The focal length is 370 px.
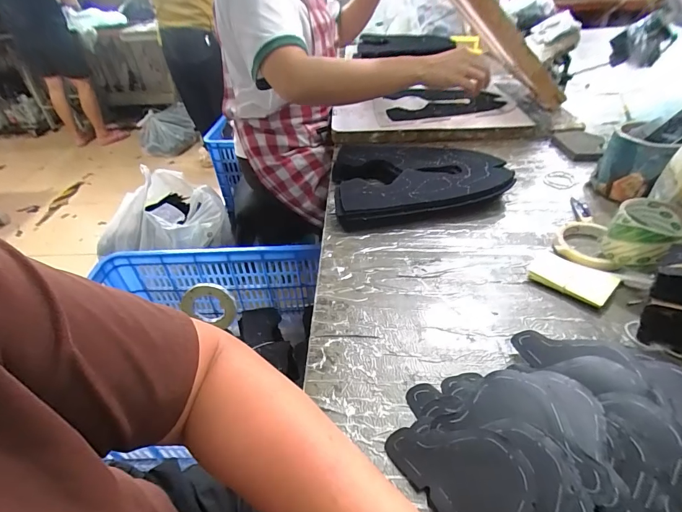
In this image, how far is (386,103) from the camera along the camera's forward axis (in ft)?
3.07

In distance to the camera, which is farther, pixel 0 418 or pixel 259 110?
pixel 259 110

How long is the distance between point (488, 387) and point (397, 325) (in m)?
0.13

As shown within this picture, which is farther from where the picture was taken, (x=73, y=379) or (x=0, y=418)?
(x=73, y=379)

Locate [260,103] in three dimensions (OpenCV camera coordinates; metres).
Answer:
(-0.179, -0.335, 0.825)

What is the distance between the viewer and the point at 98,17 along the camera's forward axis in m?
2.18

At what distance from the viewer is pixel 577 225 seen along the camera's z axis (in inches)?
22.09

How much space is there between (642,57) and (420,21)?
891 millimetres

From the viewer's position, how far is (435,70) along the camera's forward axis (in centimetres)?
71.5

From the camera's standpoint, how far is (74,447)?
0.607ft

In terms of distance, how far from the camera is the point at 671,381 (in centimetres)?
34.1

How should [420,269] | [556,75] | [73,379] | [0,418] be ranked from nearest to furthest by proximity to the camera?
[0,418]
[73,379]
[420,269]
[556,75]

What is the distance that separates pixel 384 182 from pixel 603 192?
1.196ft

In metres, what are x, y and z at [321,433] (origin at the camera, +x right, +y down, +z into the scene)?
(-0.013, 0.123, 0.253)

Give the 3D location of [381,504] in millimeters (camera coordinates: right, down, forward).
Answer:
(24, 151, 221)

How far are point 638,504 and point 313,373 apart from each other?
0.29 meters

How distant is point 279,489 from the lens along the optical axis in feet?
0.79

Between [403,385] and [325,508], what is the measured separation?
183 mm

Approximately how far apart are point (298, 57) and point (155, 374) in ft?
1.94

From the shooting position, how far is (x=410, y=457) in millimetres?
323

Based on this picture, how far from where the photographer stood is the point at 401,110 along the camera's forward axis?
36.55 inches

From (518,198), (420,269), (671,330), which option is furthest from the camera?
(518,198)

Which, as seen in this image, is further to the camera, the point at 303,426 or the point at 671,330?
the point at 671,330
